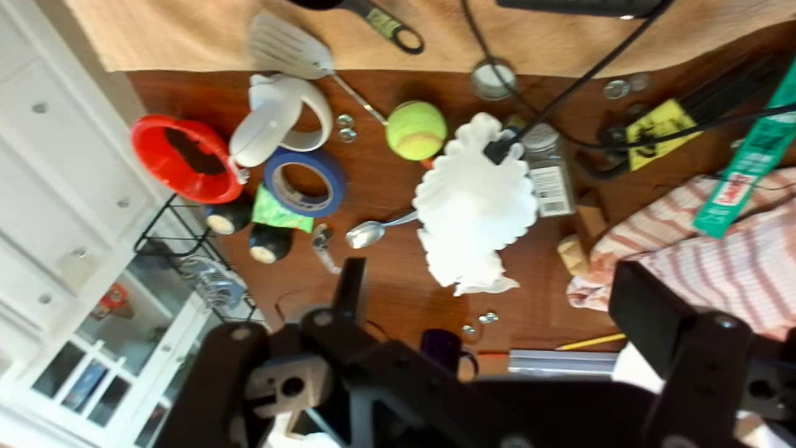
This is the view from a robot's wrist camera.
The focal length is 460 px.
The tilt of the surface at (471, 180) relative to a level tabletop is 39 degrees.
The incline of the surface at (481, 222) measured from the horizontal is 13 degrees.
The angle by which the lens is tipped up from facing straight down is 51 degrees.
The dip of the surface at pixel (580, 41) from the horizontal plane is 2 degrees.
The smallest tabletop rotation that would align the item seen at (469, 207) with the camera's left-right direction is 85 degrees.
